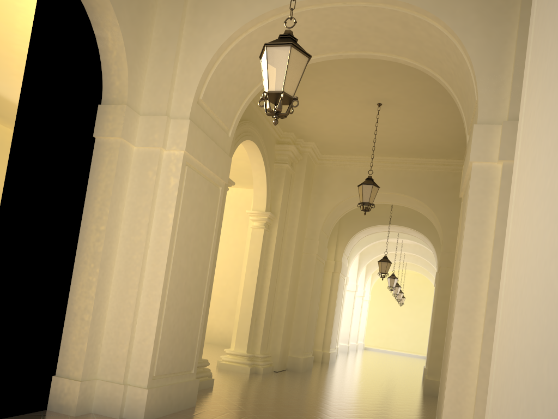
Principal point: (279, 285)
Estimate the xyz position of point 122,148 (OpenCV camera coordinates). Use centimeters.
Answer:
(-204, -179, 624)

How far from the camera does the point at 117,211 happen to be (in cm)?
629

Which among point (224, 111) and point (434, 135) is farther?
point (434, 135)

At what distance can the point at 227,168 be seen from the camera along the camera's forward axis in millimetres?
7634

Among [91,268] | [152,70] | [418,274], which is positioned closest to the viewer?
[91,268]

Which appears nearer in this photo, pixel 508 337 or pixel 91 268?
pixel 508 337

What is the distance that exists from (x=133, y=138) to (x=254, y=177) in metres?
6.38

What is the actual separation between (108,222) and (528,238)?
5433 millimetres

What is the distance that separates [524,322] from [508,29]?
5.08 m

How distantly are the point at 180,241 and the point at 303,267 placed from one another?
27.1 feet

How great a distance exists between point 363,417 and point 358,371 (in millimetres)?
8567

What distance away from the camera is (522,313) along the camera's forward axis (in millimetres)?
1661

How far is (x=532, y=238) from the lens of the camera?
1652mm

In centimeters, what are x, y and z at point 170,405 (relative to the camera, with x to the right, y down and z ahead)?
(-153, 168, 673)

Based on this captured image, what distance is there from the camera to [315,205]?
14622 millimetres

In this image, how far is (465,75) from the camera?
5.86 meters

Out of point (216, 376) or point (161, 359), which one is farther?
point (216, 376)

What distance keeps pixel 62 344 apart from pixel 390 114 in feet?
28.8

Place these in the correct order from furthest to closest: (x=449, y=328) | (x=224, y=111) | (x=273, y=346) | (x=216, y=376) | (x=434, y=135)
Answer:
1. (x=273, y=346)
2. (x=434, y=135)
3. (x=216, y=376)
4. (x=224, y=111)
5. (x=449, y=328)

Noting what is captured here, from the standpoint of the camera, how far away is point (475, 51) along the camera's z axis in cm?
541

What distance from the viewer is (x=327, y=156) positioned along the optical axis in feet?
47.4

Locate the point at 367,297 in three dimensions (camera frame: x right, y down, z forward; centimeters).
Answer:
(644, 87, 3490)

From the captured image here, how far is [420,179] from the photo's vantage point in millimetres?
13811
